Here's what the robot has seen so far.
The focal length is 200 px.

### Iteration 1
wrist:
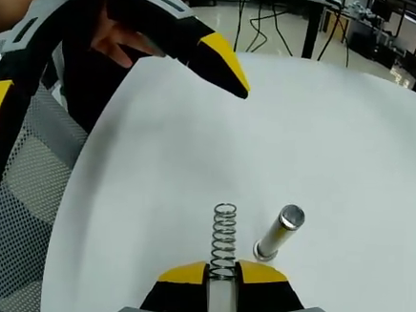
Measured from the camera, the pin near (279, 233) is 81 millimeters away.
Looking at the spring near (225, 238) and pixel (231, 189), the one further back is pixel (231, 189).
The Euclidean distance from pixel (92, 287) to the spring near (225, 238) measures 103 millimeters.

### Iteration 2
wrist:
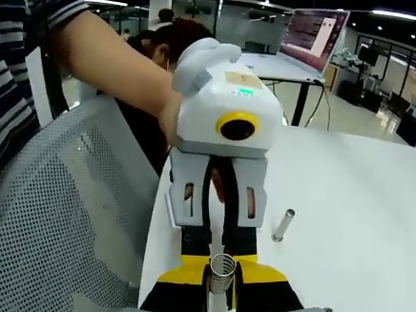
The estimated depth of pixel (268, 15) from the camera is 4507 millimeters.
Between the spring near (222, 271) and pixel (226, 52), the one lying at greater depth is pixel (226, 52).
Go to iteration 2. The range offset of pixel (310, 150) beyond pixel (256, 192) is 291 millimeters.
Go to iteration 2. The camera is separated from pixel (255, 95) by 116 millimeters.
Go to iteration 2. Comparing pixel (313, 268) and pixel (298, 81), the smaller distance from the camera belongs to pixel (313, 268).
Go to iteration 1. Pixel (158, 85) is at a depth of 271 millimeters.
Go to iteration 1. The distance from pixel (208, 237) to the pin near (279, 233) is 61 millimeters.
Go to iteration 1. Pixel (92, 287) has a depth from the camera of 101 millimeters.
